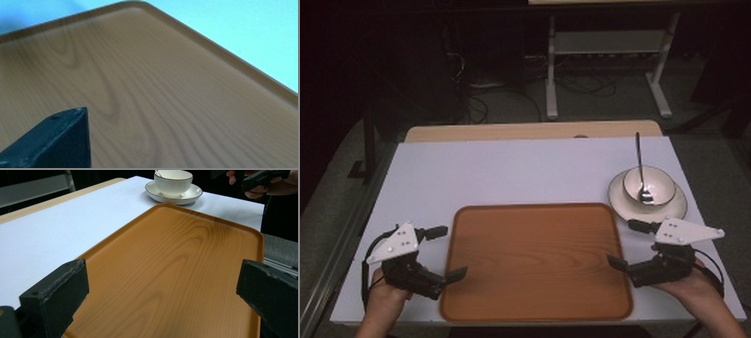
At what distance from the camera does the tray at (139, 105) appear in centimetres? Digits only.
=> 26.7
The spot at pixel (191, 143) closer than 17 centimetres to the lens?
=> No
how far away is the spot at pixel (100, 34) from the camera in this shot
Answer in centimetres. Digits only.
=> 38.5
What's the depth of the spot at pixel (239, 100) in this frame in centimetres? Digits only.
=> 25.6
How far are the spot at pixel (271, 22) and the tray at (139, 105) from each other in centimetres? Digits only.
=> 23.6
How much distance separates the camera from the spot at pixel (193, 72) in centimetres? Digits only.
=> 29.7
